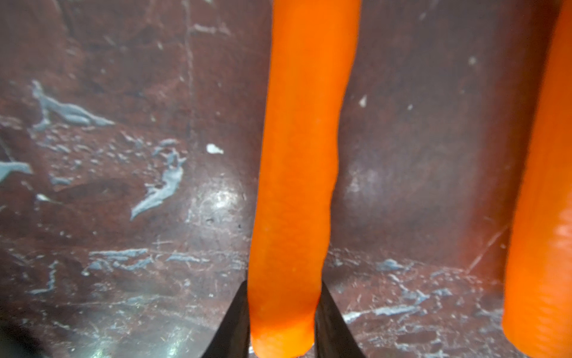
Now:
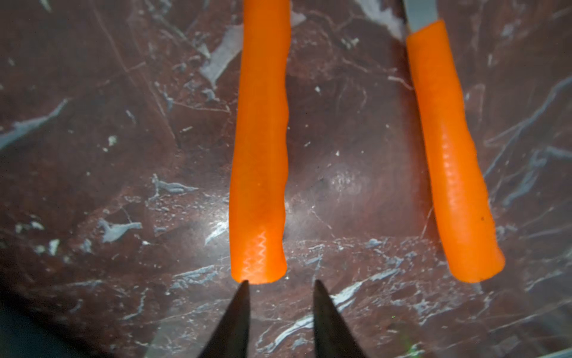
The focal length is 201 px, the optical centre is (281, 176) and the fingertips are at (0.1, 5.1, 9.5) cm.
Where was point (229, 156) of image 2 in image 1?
[164, 70]
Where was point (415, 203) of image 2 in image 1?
[476, 219]
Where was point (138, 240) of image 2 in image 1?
[30, 191]
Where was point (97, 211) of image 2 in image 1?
out of view
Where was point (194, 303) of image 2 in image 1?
[124, 292]
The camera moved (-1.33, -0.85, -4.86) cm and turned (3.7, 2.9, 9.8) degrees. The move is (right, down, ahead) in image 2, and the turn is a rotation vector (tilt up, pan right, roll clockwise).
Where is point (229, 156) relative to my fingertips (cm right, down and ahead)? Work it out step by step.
Same point in image 1: (164, 70)
Lens distortion: small
Without the rotation = (164, 70) rotated by (-3.7, -2.9, -9.8) degrees = (138, 105)
Shift in x = 138 - 229 = -91 px
Pixels from centre = 138 - 281 = -143 px
Depth = (focal length · move right - pixels from centre · move ahead) / shift = (201 · (-1.33) - (-143) · (-4.86)) / (-91) = (-267.33 - 694.98) / (-91) = -962.31 / (-91) = 10.6 cm
Right of the camera = (x - centre x) · depth / focal length = (229 - 281) · 10.6 / 201 = -2.7 cm
Down from the camera = (y - centre y) · depth / focal length = (156 - 176) · 10.6 / 201 = -1.1 cm
From the fingertips = (right, down, depth) - fingertips = (-2.7, -1.1, 10.6) - (0.1, 5.1, 9.5) = (-2.8, -6.2, 1.1) cm
Between the fingers? no
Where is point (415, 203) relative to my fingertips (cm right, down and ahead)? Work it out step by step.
Same point in image 1: (476, 219)
Lens distortion: small
Without the rotation = (476, 219) rotated by (-3.7, -2.9, -9.8) degrees = (464, 198)
Shift in x = 464 - 415 = 49 px
Pixels from centre = 464 - 281 = 183 px
Depth = (focal length · move right - pixels from centre · move ahead) / shift = (201 · (-1.33) - 183 · (-4.86)) / 49 = (-267.33 - (-889.38)) / 49 = 622.05 / 49 = 12.7 cm
Right of the camera = (x - centre x) · depth / focal length = (415 - 281) · 12.7 / 201 = 8.5 cm
Down from the camera = (y - centre y) · depth / focal length = (203 - 176) · 12.7 / 201 = 1.7 cm
From the fingertips = (right, down, depth) - fingertips = (8.5, 1.7, 12.7) - (0.1, 5.1, 9.5) = (8.4, -3.4, 3.2) cm
Between the fingers? no
